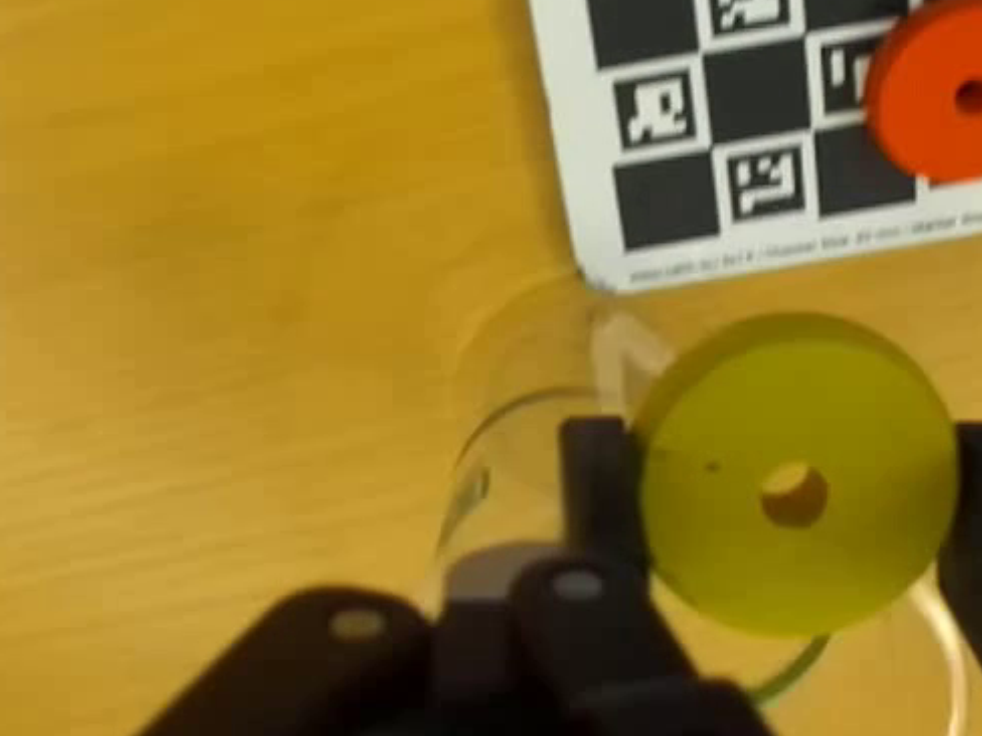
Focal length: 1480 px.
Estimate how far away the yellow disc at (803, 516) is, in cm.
17.0
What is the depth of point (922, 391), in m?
0.16
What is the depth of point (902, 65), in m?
0.27
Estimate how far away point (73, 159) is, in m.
0.29
